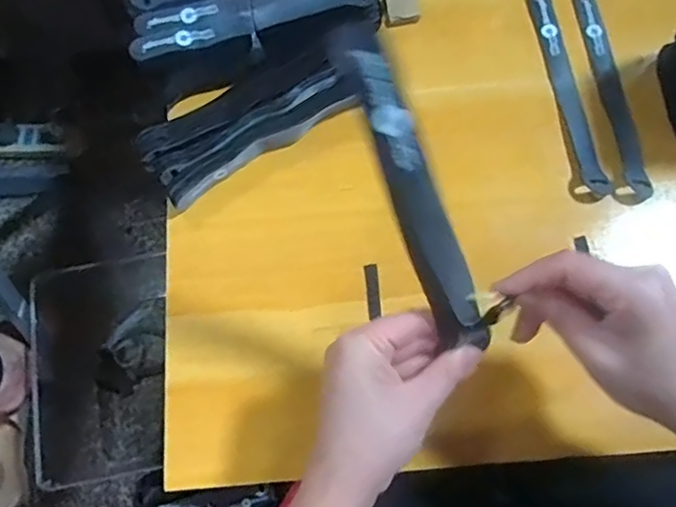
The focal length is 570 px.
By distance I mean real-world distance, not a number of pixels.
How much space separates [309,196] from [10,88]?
0.862m

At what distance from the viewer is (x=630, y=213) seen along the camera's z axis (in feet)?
1.477

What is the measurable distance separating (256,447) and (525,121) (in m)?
0.330

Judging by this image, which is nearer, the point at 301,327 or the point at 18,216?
the point at 301,327

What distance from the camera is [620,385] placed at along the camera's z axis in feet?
0.954

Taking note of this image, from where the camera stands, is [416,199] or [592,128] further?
[592,128]

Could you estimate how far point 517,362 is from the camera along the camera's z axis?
401 millimetres

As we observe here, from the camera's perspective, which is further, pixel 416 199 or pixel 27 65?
pixel 27 65

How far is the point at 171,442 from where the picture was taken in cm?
39.9

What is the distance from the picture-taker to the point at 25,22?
1020mm

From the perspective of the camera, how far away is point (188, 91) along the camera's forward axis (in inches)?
18.54

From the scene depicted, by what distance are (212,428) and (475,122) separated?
1.048 feet

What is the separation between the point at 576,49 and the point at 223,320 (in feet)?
1.244

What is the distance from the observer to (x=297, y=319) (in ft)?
1.385

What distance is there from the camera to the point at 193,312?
0.425 m

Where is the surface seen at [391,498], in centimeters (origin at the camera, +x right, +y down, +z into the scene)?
(4.1, 19.1, 44.0)

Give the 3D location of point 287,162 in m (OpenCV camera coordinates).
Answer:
(-0.041, -0.073, 0.463)

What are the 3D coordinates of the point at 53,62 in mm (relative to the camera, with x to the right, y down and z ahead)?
(-530, -352, 1068)

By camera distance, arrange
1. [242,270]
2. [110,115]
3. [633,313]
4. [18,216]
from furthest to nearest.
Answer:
[110,115] → [18,216] → [242,270] → [633,313]

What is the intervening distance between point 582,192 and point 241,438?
12.62 inches

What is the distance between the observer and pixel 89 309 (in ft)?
3.276

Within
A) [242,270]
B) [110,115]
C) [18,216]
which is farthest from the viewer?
[110,115]

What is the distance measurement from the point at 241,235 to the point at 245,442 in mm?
155
